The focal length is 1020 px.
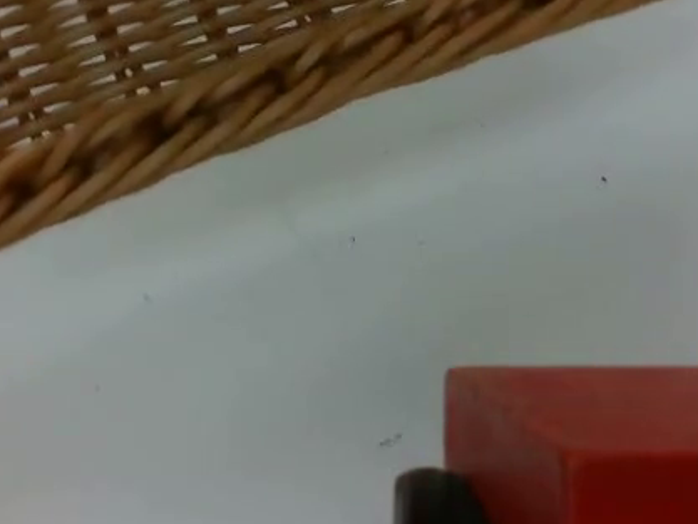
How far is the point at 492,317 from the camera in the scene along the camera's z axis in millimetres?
490

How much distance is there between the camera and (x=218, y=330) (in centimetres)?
46.3

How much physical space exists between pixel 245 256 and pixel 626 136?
208 mm

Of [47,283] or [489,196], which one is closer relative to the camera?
[47,283]

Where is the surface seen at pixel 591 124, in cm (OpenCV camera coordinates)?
(12.4, -7.0, 53.1)

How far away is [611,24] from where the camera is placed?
1.811ft

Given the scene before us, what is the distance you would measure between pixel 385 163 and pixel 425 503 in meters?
0.41

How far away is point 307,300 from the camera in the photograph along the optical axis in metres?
0.47

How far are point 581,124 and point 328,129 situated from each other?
0.430 feet

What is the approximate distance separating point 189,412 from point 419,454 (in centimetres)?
10.5

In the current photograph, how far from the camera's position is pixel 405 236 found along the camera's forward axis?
19.44 inches

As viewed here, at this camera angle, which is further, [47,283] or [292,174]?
[292,174]

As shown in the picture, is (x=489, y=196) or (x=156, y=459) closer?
(x=156, y=459)

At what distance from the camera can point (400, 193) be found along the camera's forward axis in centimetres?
50.0

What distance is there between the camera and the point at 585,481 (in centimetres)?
8.6

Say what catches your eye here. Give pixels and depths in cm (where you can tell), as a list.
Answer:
- basket (179, 19)
- red block (655, 494): 8.7 cm

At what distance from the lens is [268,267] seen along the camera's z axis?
476mm

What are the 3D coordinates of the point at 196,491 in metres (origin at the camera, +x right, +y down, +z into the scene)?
(-0.066, 0.100, 0.440)
